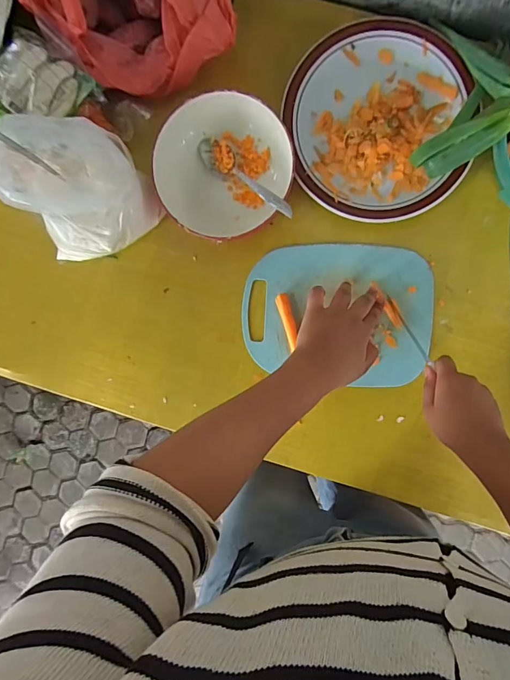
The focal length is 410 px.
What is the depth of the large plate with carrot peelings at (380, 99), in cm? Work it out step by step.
Edges: (377, 17), (377, 222)
Physical size ≈ 25.8 cm
Size in the image = 222 - 17 = 205 px
Distance = focal length · physical size / size in the image = 410 · 25.8 / 205 = 51.6 cm
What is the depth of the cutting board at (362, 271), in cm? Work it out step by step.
Edges: (241, 316), (434, 316)
Physical size ≈ 25.6 cm
Size in the image = 434 - 241 = 193 px
Distance = focal length · physical size / size in the image = 410 · 25.6 / 193 = 54.4 cm
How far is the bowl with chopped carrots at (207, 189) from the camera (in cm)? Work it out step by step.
Edges: (222, 90), (222, 240)
Physical size ≈ 19.0 cm
Size in the image = 240 - 90 = 150 px
Distance = focal length · physical size / size in the image = 410 · 19.0 / 150 = 51.9 cm
